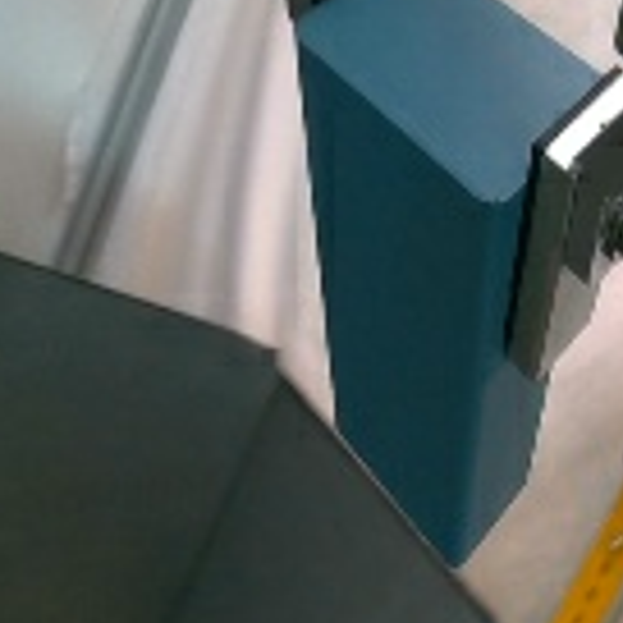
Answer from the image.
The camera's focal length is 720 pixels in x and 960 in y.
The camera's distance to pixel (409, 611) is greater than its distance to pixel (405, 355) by 38.0 cm.
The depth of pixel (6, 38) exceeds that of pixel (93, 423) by 44.2 cm.
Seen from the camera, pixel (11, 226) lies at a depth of 104.4 cm.
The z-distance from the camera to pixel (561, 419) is 60.2 cm.
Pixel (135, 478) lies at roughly 54.3 cm from the camera.
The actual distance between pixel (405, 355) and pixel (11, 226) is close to 99.7 cm.
